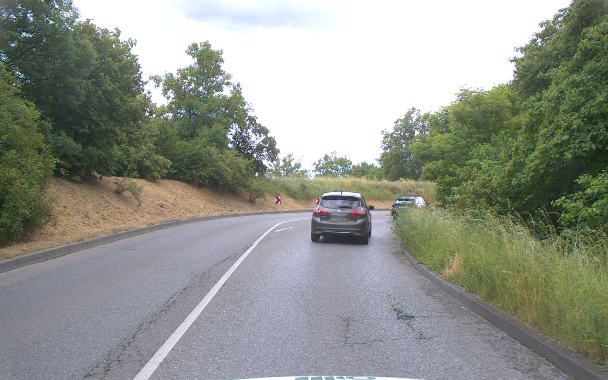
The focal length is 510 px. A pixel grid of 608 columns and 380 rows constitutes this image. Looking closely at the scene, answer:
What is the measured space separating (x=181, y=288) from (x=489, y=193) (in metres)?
8.05

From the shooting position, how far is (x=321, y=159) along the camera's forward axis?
79893 millimetres

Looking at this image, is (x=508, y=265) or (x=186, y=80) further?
(x=186, y=80)

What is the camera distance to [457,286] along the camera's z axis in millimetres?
7844

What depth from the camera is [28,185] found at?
433 inches

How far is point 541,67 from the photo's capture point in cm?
1231

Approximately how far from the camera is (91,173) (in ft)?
69.8

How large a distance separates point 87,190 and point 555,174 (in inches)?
658

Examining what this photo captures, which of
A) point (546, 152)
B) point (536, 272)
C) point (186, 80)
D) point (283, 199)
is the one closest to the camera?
point (536, 272)

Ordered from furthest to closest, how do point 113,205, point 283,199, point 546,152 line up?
point 283,199 > point 113,205 > point 546,152

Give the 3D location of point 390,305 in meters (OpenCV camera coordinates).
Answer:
(1.11, 1.54, 6.96)

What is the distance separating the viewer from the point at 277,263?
34.5ft

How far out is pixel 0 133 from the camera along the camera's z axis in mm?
11567

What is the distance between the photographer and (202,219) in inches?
926

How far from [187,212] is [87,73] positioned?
968cm

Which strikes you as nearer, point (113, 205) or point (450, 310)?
point (450, 310)

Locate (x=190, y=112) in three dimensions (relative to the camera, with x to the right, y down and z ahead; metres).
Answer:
(-9.14, -5.47, 39.58)

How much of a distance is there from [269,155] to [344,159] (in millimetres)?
36214

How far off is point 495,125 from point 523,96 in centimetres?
372

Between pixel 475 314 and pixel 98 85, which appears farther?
pixel 98 85

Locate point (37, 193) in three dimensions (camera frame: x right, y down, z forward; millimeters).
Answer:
(-6003, 146, 11307)

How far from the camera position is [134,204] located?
2241cm

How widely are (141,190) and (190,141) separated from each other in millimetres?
13203
